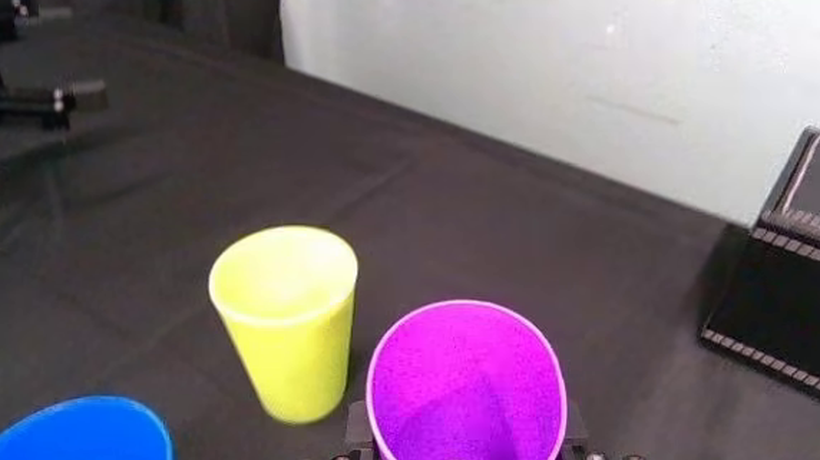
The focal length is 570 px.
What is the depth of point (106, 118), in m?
0.541
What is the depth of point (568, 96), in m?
0.750
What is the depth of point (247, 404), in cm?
29.1
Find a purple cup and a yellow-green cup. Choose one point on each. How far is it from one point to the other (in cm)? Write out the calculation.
Purple cup: at (468, 404), depth ~ 19.7 cm
Yellow-green cup: at (283, 284), depth ~ 28.3 cm
Offset across the image ~ 9.4 cm
Depth offset = 28.3 - 19.7 = 8.6 cm
Total distance = sqrt(offset across the image**2 + depth offset**2) = sqrt(9.4**2 + 8.6**2) = 12.7 cm
